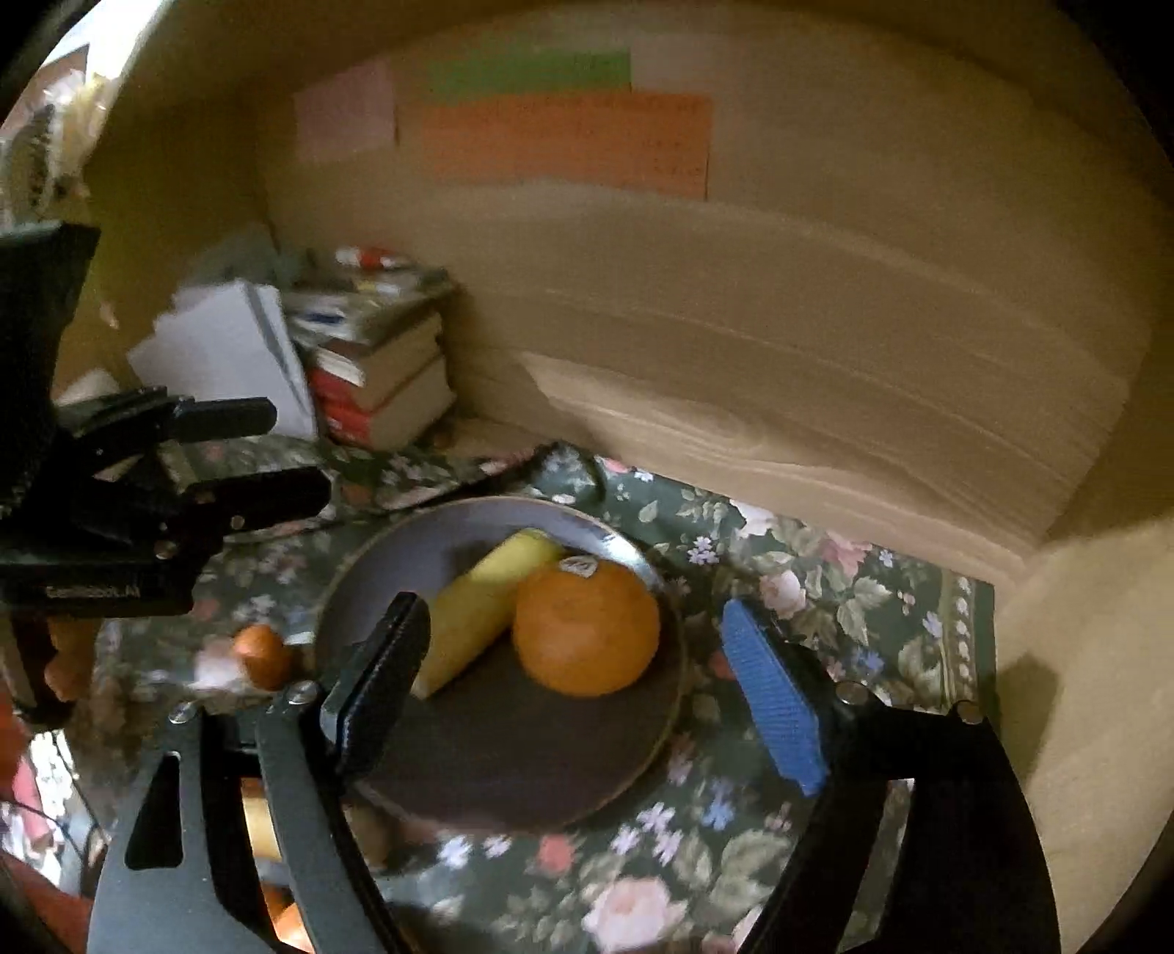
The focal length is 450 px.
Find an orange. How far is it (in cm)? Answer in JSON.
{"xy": [585, 614], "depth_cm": 18.4}
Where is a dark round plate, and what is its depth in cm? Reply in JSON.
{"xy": [499, 753], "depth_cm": 18.4}
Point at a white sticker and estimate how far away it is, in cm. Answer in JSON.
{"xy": [585, 568], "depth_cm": 19.9}
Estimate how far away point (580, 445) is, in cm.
36.8
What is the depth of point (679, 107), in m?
0.177
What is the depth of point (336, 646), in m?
0.210
